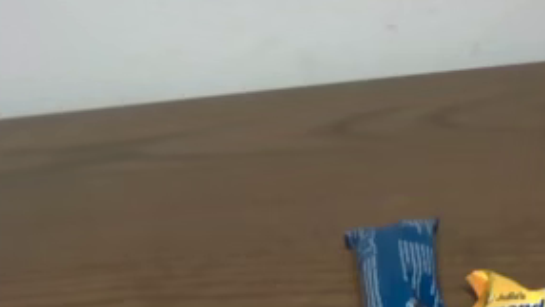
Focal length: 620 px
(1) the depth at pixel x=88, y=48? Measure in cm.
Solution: Estimated at 64.8 centimeters.
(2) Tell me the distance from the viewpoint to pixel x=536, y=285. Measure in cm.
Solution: It's roughly 32.2 centimeters from the lens.
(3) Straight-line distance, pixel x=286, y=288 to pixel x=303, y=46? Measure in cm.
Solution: Around 30.8 centimeters, point to point.
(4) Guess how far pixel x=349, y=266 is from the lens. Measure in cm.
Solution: About 37.0 centimeters from the camera.
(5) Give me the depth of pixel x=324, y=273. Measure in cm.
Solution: I'd say 36.8 centimeters.
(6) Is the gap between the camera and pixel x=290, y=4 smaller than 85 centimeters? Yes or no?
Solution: yes
